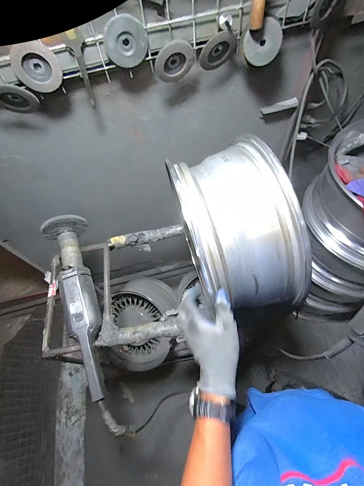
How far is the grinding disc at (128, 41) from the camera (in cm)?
51.8
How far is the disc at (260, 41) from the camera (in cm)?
56.4
